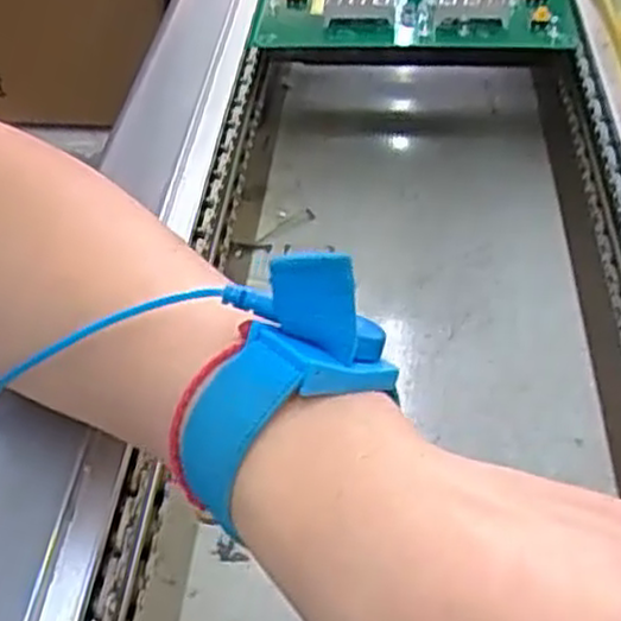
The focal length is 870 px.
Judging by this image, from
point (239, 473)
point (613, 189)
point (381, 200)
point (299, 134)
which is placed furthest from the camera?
point (299, 134)

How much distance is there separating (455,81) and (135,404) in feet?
1.469

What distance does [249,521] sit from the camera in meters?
0.185

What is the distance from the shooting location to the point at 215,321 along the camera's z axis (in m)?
0.209

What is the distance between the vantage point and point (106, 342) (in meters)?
0.220

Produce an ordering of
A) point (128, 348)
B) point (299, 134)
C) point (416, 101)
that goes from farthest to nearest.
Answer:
point (416, 101), point (299, 134), point (128, 348)

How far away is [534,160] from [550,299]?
0.121 m

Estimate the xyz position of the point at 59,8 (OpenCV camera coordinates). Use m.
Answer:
(-0.207, -0.249, 0.699)

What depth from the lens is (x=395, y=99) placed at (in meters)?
0.643

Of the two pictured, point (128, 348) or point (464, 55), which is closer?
point (128, 348)

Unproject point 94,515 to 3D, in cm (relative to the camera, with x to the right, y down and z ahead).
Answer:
(-6.1, 5.7, 24.9)

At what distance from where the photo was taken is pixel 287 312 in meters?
0.199

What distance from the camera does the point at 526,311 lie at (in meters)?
0.451

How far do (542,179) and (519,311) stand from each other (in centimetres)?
10.4

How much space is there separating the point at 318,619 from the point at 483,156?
0.423 m

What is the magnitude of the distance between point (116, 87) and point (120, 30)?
4.9 cm

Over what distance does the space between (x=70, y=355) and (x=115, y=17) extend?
543 mm

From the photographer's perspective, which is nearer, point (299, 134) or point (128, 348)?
point (128, 348)

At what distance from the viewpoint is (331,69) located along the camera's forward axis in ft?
1.944

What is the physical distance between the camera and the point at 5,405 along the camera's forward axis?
26.5 cm

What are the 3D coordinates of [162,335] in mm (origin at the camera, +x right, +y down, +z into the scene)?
(-36, 6, 213)

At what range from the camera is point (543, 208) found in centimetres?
49.2

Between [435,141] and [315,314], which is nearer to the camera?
[315,314]
